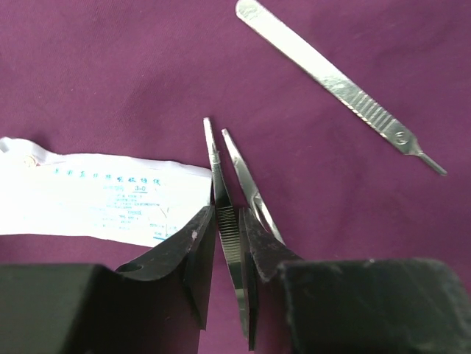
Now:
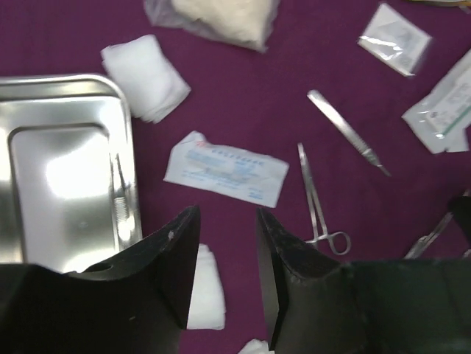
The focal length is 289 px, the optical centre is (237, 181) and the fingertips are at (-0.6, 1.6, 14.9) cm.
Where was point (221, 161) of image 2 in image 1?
[80, 187]
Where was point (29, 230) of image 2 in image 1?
out of view
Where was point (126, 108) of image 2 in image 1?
out of view
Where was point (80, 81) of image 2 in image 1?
out of view
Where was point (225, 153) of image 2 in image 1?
[82, 171]
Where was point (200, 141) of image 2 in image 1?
[27, 156]
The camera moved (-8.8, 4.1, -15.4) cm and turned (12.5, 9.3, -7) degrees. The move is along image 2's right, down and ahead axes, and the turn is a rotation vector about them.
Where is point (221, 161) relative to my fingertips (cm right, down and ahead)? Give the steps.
Same point in image 1: (80, 187)
Lens distortion: small
Corrected for the turn = (80, 187) rotated by (-12.5, -9.3, 7) degrees = (4, 230)
Parallax in x = 4 - 221 = -217 px
Pixels from centre = 4 - 237 = -233 px
Depth = (focal length * move right - pixels from centre * move ahead) / parallax = (289 * (-8.8) - (-233) * (-15.4)) / (-217) = (-2543.2 - 3588.2) / (-217) = -6131.4 / (-217) = 28.3 cm
Right of the camera = (x - centre x) * depth / focal length = (221 - 237) * 28.3 / 289 = -1.6 cm
Down from the camera = (y - centre y) * depth / focal length = (161 - 181) * 28.3 / 289 = -2.0 cm
Offset = (right, down, depth) - fingertips = (-1.6, -2.0, 28.3) - (-0.6, 1.6, 14.9) = (-1.0, -3.6, 13.4) cm
Between the fingers? no
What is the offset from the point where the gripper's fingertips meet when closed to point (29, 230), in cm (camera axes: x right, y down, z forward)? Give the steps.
Same point in image 1: out of view, so can't triangulate
Estimated depth: about 27.5 cm
Right of the camera: about -20.1 cm
Down from the camera: about 4.8 cm
Offset = (right, down, depth) - fingertips = (-20.1, 4.8, 27.5) - (-0.6, 1.6, 14.9) = (-19.5, 3.2, 12.6) cm
Between the fingers? no
